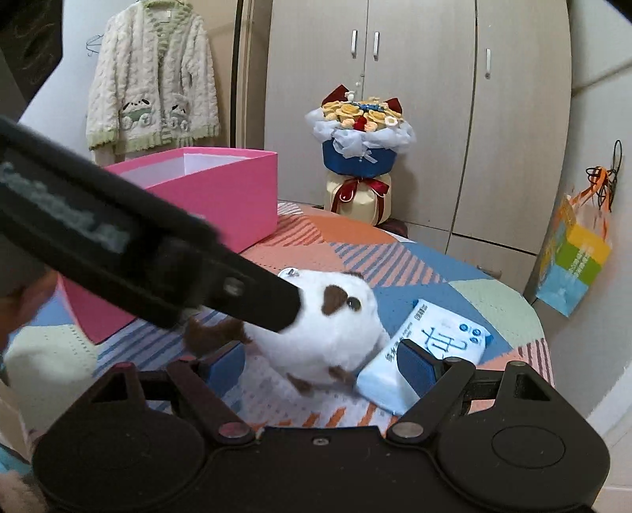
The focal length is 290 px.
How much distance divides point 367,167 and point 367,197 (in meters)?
0.089

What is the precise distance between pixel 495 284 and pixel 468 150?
62.4cm

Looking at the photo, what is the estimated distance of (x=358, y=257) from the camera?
14.39 inches

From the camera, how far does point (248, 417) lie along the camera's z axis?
166 mm

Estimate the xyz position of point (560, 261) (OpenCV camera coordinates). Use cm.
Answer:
(49.6, -3.7, 45.4)

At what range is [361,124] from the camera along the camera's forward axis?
0.622 metres

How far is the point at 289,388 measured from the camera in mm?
189

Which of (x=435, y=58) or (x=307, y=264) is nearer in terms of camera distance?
(x=307, y=264)

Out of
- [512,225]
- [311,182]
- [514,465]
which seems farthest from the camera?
[311,182]

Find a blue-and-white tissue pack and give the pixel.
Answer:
(427,351)

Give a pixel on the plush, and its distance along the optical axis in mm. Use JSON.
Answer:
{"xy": [328, 336], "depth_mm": 157}

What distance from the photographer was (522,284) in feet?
2.938

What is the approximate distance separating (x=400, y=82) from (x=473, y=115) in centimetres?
24.7

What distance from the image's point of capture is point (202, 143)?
1.084 m

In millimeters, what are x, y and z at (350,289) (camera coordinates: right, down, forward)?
(18, 6, 172)

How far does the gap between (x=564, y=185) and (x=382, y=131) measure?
2.168 feet

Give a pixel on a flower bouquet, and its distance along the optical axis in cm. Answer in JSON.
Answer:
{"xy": [360, 158], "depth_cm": 66.8}

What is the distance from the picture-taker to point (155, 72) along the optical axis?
744 mm

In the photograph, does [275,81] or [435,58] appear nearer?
[435,58]

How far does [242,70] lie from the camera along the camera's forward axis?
967 millimetres
